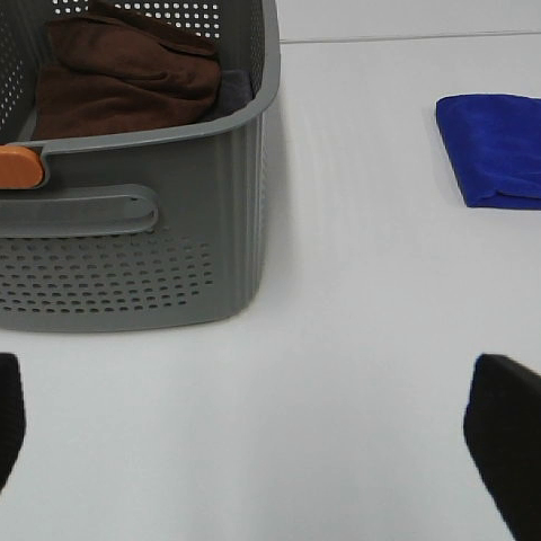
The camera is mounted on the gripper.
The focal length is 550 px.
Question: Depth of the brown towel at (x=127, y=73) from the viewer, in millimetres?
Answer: 497 mm

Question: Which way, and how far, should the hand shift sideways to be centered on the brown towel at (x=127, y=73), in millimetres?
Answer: 101 mm to the left

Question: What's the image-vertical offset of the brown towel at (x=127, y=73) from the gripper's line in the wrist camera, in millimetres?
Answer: 39 mm up

